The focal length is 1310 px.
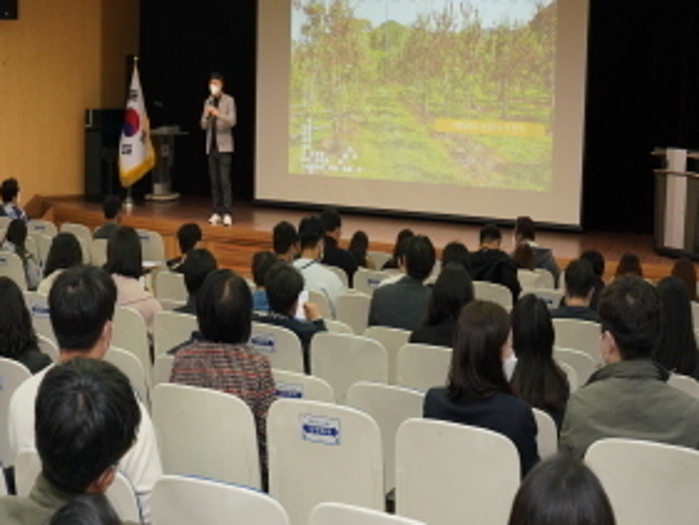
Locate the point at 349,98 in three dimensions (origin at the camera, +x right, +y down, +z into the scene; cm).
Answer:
(-1, -200, 1626)

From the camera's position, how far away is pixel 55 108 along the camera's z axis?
17.8 metres

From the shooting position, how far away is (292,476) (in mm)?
4618

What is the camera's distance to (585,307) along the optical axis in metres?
7.70

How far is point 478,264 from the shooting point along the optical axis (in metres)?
9.03

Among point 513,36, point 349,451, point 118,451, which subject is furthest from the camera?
point 513,36

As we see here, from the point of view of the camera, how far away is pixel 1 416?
554 cm

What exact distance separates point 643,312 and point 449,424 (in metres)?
1.03

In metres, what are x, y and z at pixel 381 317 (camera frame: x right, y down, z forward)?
(0.18, 0.31, 7.52)

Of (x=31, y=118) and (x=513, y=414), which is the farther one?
(x=31, y=118)

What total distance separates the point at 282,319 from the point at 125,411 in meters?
3.49

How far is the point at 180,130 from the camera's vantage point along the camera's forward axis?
1780cm

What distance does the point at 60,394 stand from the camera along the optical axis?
9.47 ft

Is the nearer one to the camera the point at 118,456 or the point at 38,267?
the point at 118,456

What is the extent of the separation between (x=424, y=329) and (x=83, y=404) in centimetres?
360

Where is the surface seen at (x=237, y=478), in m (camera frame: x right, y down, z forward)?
(-0.41, 0.79, 4.76)

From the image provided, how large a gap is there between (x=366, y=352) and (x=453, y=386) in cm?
159

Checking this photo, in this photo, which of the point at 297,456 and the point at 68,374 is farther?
the point at 297,456

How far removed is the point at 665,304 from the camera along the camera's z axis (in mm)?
6245

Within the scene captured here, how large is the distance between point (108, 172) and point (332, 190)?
11.3ft

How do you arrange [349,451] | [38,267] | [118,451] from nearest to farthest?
[118,451] → [349,451] → [38,267]

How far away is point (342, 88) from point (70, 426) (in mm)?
13642

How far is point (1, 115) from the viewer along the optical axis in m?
17.2
